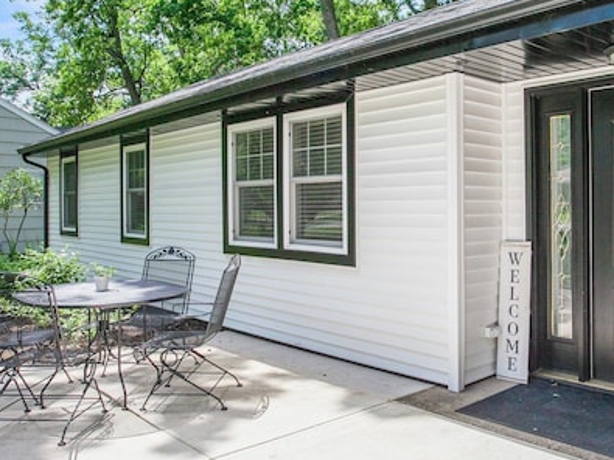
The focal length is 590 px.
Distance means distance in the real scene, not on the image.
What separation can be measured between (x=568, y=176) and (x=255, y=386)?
9.30ft

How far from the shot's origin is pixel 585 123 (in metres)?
4.21

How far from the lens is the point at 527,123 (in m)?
4.49

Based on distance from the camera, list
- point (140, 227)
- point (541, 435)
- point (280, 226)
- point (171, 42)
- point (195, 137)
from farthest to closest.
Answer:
1. point (171, 42)
2. point (140, 227)
3. point (195, 137)
4. point (280, 226)
5. point (541, 435)

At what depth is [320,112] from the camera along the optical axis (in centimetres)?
542

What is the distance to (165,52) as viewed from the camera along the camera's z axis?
59.6 feet

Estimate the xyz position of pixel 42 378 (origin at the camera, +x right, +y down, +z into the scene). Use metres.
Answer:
(-2.07, 1.17, 4.91)

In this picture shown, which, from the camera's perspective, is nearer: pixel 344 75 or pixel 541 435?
pixel 541 435

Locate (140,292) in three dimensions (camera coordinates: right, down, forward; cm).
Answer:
(-122, 46, 454)

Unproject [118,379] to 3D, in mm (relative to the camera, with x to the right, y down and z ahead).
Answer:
(-1468, 1176, 4851)

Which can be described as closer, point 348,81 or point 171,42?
point 348,81

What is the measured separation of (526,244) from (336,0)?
14.3 metres

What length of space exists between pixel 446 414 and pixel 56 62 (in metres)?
21.1

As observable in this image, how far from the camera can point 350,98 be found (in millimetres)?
5080

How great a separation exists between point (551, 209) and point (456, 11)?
5.75 ft

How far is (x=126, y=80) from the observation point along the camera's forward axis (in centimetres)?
1778

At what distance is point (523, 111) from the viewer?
4.54m

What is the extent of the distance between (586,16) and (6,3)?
19315 mm

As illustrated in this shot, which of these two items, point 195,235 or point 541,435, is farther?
point 195,235

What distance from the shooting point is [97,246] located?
32.8 ft

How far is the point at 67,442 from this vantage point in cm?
356

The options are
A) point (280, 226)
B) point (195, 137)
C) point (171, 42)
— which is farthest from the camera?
point (171, 42)

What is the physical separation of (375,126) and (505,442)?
2.64m
